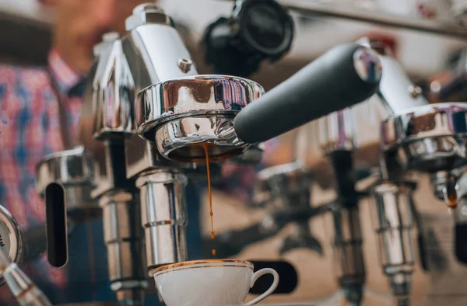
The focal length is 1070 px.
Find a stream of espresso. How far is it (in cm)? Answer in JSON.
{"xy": [209, 191], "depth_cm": 77.5}
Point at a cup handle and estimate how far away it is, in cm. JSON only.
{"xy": [268, 290], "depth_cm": 73.9}
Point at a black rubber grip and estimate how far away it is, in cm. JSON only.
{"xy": [311, 93], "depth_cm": 63.7}
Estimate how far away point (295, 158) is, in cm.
105.2
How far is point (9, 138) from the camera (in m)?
0.897
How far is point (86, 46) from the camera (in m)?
0.931
